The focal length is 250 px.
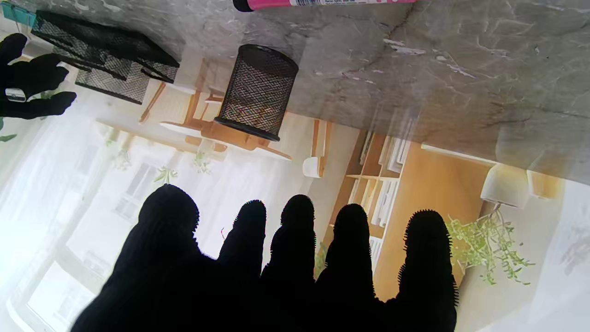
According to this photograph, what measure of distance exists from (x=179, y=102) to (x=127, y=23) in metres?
0.394

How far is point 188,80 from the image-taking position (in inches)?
23.80

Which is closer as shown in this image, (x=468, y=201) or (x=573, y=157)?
(x=573, y=157)

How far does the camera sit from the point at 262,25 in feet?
0.815

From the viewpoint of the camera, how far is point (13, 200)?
0.765m

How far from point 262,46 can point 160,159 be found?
20.71 inches

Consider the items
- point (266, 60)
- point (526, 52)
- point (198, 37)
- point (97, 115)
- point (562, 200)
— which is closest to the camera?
point (526, 52)

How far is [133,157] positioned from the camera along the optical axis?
28.74 inches

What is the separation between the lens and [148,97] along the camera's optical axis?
77.2cm

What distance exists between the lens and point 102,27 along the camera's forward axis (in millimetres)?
387

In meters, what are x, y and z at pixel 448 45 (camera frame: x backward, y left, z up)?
(-0.193, -0.124, 0.095)

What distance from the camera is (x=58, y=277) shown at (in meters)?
0.658

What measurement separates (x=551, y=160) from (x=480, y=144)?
9.8cm

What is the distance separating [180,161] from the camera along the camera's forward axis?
2.189 feet

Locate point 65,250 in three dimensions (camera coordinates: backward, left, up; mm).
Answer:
(-683, 612, -223)

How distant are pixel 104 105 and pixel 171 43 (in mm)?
575

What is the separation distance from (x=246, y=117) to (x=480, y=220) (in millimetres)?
491

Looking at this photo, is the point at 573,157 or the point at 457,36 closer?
the point at 457,36

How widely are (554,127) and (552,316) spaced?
38.4 cm

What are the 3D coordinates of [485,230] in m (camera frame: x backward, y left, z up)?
(-0.482, -0.381, -0.117)

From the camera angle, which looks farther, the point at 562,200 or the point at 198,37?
the point at 562,200

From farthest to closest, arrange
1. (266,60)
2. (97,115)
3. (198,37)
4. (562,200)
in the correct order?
(97,115), (562,200), (198,37), (266,60)

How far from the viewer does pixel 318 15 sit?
0.671 ft
